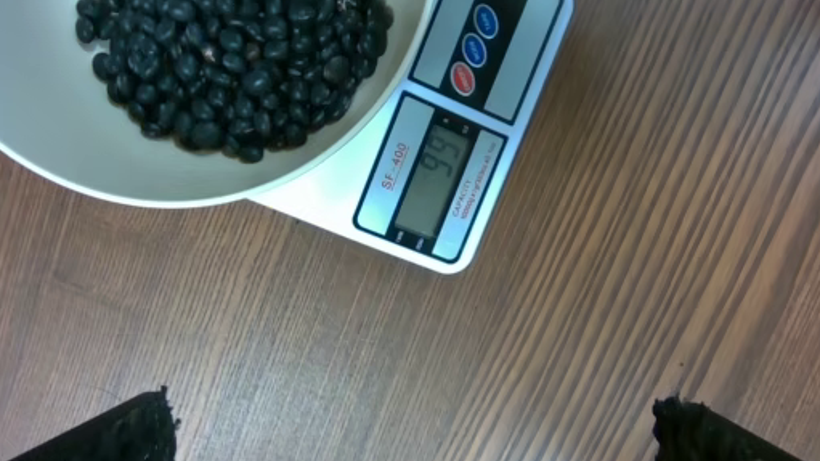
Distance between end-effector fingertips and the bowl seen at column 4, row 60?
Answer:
7.7 inches.
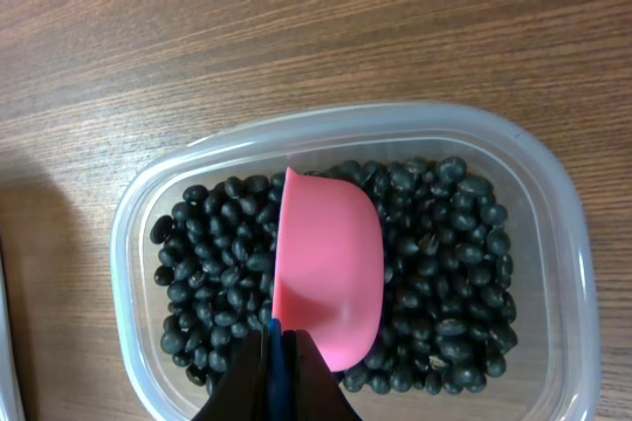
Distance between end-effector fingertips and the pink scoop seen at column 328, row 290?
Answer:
1.2 inches.
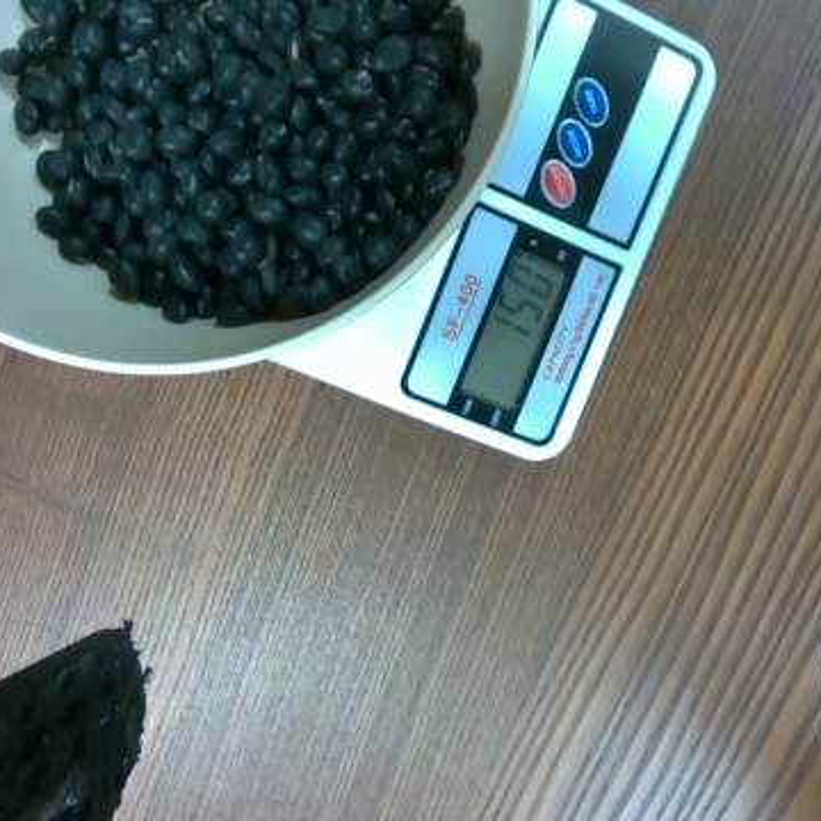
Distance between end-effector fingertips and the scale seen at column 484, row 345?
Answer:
6.6 inches.
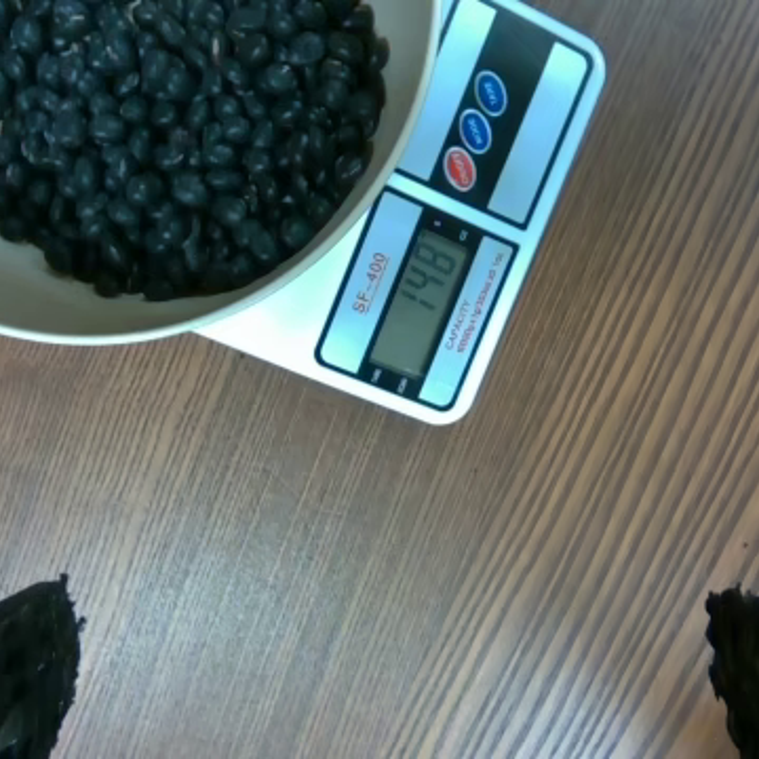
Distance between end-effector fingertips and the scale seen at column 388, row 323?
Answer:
6.5 inches.
